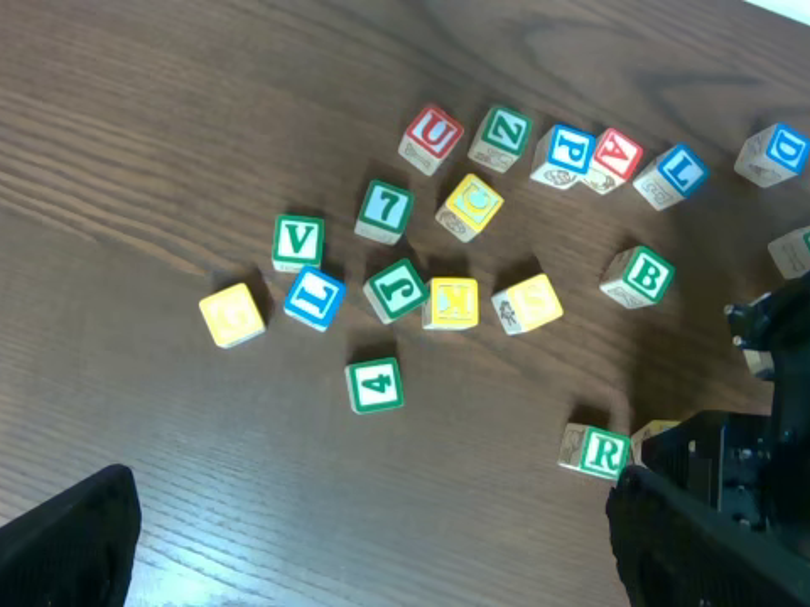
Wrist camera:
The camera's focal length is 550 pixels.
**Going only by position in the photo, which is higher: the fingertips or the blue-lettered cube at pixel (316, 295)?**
the blue-lettered cube at pixel (316, 295)

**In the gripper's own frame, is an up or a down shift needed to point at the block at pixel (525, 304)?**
down

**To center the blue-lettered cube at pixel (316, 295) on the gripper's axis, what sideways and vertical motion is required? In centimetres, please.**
3.3 cm left, 7.2 cm down

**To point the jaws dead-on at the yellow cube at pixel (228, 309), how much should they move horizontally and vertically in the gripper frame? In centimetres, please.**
8.5 cm left, 7.6 cm down

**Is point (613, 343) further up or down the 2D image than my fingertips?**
up

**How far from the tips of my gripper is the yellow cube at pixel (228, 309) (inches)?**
roughly 9.9 in

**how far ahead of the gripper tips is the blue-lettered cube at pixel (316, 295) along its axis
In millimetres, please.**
roughly 235 mm

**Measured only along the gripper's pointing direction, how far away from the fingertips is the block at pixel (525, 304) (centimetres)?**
roughly 24.7 cm

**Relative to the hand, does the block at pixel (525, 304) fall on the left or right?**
right

